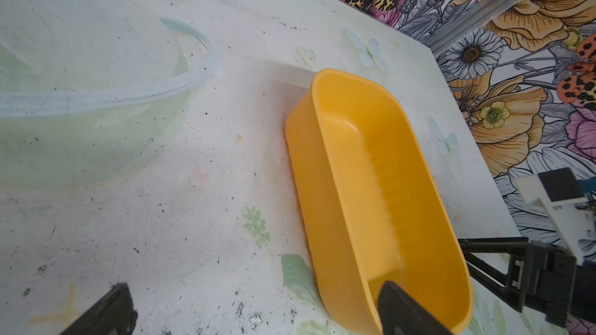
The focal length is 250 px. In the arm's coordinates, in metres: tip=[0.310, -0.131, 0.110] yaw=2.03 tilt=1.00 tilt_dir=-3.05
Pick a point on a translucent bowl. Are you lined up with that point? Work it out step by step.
Translucent bowl: at (63, 100)
Where the gripper would land if lowered vertically: (188, 292)
Offset right in the picture ≈ -0.105 m
Offset up in the picture ≈ 0.119 m
Picture right, in the arm's axes = (cos(yaw), sin(yaw)) = (cos(2.03), sin(2.03)) = (-0.443, 0.896)
Picture up, in the arm's axes = (-sin(yaw), cos(yaw)) = (-0.896, -0.443)
Move = offset right × picture right + offset up × picture up = -0.105 × (-0.443, 0.896) + 0.119 × (-0.896, -0.443) = (-0.060, -0.147) m
New position = tip + move = (0.310, -0.131) + (-0.060, -0.147) = (0.250, -0.278) m
Distance to move = √((-0.060)² + (-0.147)²) = 0.159 m
Lined up (within 0.02 m)? 0.159 ≥ 0.02, so no
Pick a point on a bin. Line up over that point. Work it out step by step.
Bin: at (372, 192)
Where the gripper would land if lowered vertically: (188, 292)
Offset right in the picture ≈ 0.230 m
Offset up in the picture ≈ 0.106 m
Picture right, in the arm's axes = (cos(yaw), sin(yaw)) = (cos(2.03), sin(2.03)) = (-0.443, 0.896)
Picture up, in the arm's axes = (-sin(yaw), cos(yaw)) = (-0.896, -0.443)
Move = offset right × picture right + offset up × picture up = 0.230 × (-0.443, 0.896) + 0.106 × (-0.896, -0.443) = (-0.197, 0.159) m
New position = tip + move = (0.310, -0.131) + (-0.197, 0.159) = (0.113, 0.028) m
Distance to move = √((-0.197)² + 0.159²) = 0.253 m
Lined up already (within 0.02 m)? 0.253 ≥ 0.02, so no
